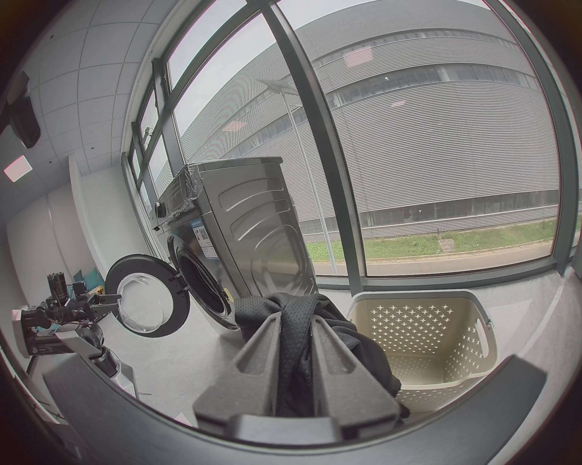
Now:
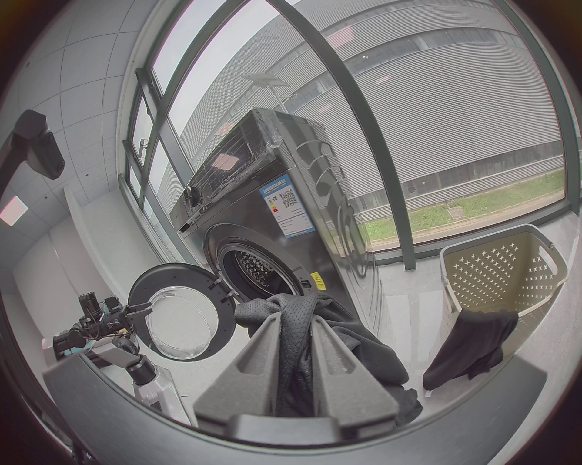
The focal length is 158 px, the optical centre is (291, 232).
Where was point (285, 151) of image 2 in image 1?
[204, 200]
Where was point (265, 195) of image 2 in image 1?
[193, 227]
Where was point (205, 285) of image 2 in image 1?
[166, 278]
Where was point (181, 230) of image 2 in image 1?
[154, 229]
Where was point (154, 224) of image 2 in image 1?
[147, 206]
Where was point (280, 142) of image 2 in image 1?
[200, 194]
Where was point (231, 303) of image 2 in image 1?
[185, 296]
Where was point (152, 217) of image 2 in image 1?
[146, 200]
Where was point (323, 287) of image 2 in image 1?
[233, 300]
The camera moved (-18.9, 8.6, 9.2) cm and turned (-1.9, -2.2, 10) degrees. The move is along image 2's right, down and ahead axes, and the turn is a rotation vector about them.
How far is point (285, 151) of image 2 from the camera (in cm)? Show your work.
Same point in image 1: (204, 200)
Lens distortion: too large to triangulate
Depth by eye ≈ 24.7 cm
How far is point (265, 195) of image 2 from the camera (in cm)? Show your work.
Same point in image 1: (193, 227)
Lens distortion: too large to triangulate
Depth by eye ≈ 28.4 cm
